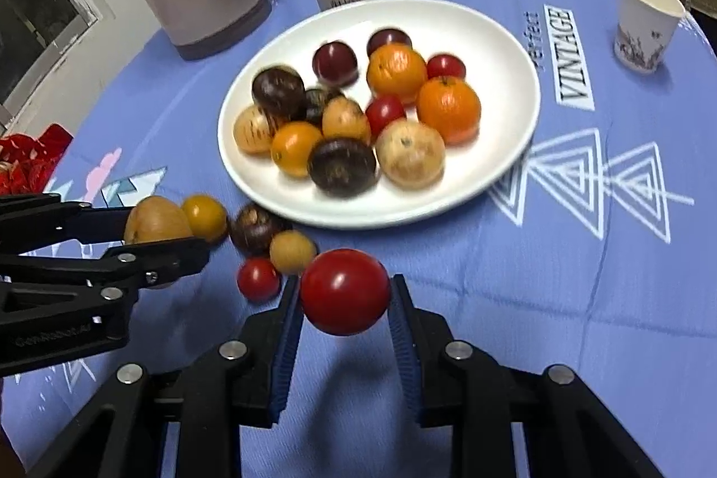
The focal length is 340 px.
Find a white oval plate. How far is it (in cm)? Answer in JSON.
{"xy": [503, 76], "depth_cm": 24.0}
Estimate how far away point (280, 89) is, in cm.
22.7
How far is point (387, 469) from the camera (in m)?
0.146
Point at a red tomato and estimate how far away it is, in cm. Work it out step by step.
Location: (344, 288)
Edges: (300, 292), (389, 292)
Span in the image = 389 − 300 = 89 px
Real span ≈ 2.9 cm
Distance from the camera = focal length × real span ÷ span in the image = 340 × 2.9 ÷ 89 = 11.1 cm
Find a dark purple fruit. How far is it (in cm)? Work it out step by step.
Location: (335, 64)
Edges: (312, 68), (357, 61)
Span in the image = √((357 − 312)² + (68 − 61)²) = 46 px
Real span ≈ 3.8 cm
Distance from the camera = focal length × real span ÷ span in the image = 340 × 3.8 ÷ 46 = 28.1 cm
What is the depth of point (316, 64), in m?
0.277
